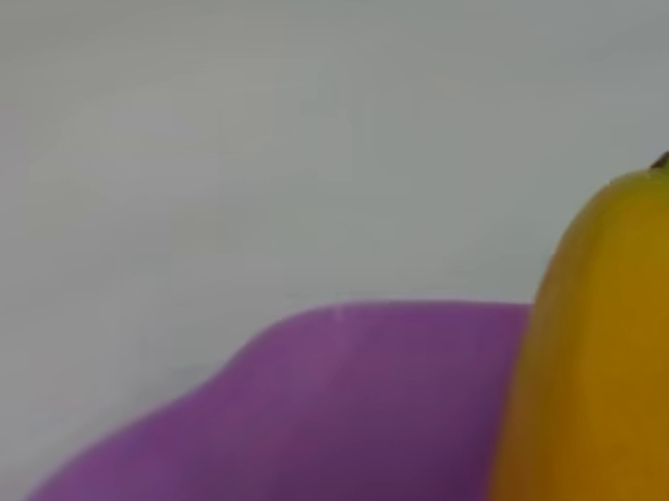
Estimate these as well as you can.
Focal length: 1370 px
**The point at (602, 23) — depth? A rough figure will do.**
50 centimetres

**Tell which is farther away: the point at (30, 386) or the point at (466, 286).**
the point at (466, 286)

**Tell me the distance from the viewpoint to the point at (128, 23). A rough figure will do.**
44 centimetres

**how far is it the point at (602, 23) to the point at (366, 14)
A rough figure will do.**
9 centimetres

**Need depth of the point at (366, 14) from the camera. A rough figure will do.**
47 centimetres

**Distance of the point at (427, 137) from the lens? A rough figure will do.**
43 centimetres

